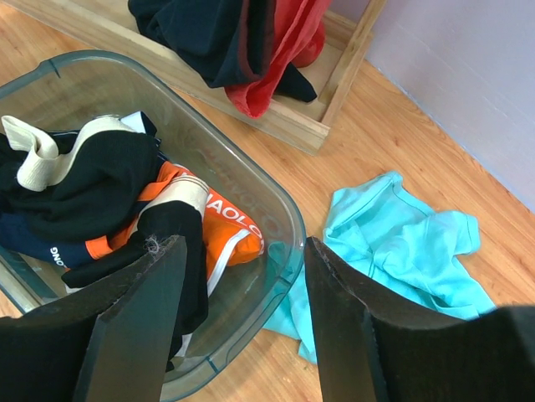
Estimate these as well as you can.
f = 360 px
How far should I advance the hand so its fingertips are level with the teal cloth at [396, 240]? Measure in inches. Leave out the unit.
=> 6.3
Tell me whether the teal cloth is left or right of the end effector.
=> right
